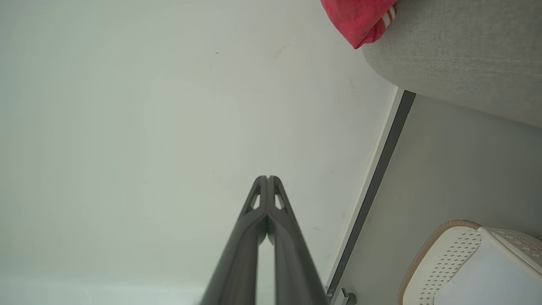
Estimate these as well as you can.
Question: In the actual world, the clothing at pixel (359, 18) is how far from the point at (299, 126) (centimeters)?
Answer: 44.8

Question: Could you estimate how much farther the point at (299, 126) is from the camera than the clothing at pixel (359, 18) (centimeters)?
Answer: 44.8

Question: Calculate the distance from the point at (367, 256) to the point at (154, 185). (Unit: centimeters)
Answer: 86.3

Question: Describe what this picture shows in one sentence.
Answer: A grey two-fingered gripper is in front of a large plain pale surface, with a rounded grey upholstered piece and a red item with pale stripes at the top right, and a white perforated object with a tan rim at the bottom right.

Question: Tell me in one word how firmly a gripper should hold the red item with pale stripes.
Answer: Gently

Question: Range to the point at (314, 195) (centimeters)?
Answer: 78.7

